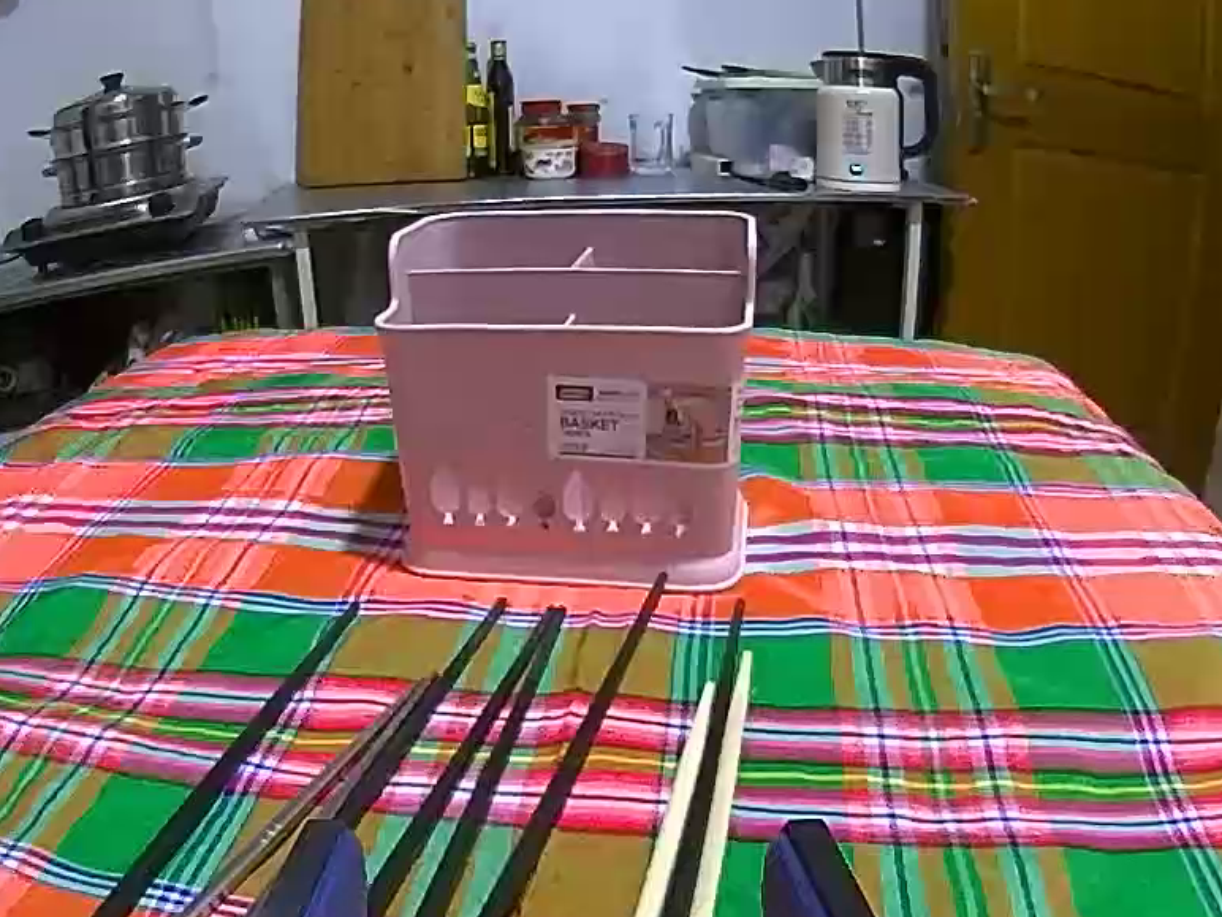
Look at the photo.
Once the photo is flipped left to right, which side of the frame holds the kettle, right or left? left
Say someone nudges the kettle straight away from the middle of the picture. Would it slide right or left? right
